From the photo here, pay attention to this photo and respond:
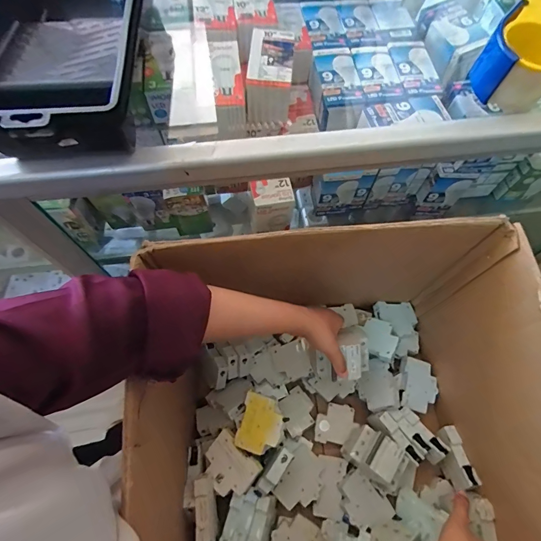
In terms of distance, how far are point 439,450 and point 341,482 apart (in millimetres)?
158

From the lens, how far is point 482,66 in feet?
1.401

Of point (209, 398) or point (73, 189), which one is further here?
point (209, 398)

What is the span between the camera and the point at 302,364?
1.863 feet

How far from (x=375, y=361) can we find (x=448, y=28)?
0.561 meters

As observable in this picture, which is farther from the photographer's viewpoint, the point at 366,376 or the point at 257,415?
the point at 366,376

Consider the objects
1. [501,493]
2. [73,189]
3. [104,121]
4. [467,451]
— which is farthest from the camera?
[467,451]

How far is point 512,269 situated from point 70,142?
49.4 centimetres

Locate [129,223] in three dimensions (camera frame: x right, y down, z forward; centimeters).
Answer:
(-25.2, -8.4, 61.1)

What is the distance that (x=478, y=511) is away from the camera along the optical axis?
0.471 metres

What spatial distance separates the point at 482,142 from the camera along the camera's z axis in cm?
41.2

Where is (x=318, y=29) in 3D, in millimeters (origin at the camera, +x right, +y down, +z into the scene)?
(81, -404, 574)

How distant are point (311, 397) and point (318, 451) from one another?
3.34 inches

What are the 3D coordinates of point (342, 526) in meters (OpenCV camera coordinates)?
(0.107, 0.380, 0.508)

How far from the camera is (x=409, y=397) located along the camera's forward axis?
0.582 m

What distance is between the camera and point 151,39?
45.8 cm

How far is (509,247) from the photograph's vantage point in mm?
390

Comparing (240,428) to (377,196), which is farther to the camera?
(377,196)

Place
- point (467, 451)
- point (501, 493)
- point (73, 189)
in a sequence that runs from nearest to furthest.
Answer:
point (73, 189), point (501, 493), point (467, 451)

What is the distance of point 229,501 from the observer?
505 millimetres

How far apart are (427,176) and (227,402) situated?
20.15 inches

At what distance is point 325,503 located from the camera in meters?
0.530

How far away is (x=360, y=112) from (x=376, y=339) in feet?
1.198
